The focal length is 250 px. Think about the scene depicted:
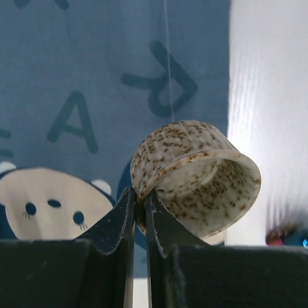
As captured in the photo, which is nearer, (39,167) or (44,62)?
(44,62)

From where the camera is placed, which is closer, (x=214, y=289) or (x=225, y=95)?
(x=214, y=289)

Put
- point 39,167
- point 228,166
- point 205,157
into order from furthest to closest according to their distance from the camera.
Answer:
point 39,167, point 228,166, point 205,157

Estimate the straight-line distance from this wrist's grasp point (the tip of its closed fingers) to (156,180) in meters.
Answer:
0.029

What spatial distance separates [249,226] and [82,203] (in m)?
0.183

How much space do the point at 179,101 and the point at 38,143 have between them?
140 mm

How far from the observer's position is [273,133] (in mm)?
229

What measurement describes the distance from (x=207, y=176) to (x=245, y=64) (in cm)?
10.0

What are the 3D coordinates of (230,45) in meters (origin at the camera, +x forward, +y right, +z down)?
(0.198, 0.060, -0.085)

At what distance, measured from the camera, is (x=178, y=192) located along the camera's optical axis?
178mm

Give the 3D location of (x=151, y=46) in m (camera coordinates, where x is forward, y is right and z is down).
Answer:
(0.200, -0.002, -0.085)

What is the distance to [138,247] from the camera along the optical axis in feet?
0.273

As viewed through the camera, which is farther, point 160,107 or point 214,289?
point 160,107

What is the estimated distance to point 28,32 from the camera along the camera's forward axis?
198 mm

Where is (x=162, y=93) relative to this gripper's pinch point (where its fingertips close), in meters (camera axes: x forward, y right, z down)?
(0.067, 0.015, -0.073)

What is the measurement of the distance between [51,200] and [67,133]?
8.4 centimetres

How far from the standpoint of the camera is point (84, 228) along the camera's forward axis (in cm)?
28.5

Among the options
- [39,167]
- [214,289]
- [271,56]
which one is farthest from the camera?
[39,167]

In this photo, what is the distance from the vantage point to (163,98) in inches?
8.57

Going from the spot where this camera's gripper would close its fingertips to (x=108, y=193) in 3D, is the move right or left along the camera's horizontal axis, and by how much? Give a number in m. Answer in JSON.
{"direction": "left", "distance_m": 0.040}

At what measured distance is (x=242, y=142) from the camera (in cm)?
23.3

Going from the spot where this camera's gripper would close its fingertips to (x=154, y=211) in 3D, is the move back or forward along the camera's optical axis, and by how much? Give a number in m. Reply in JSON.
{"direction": "back", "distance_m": 0.046}

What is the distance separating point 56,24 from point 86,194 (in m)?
0.161

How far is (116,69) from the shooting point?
0.208 metres

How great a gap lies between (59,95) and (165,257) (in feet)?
0.689

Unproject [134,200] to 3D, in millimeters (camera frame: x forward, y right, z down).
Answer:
(122, -10, 23)

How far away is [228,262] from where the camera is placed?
33 millimetres
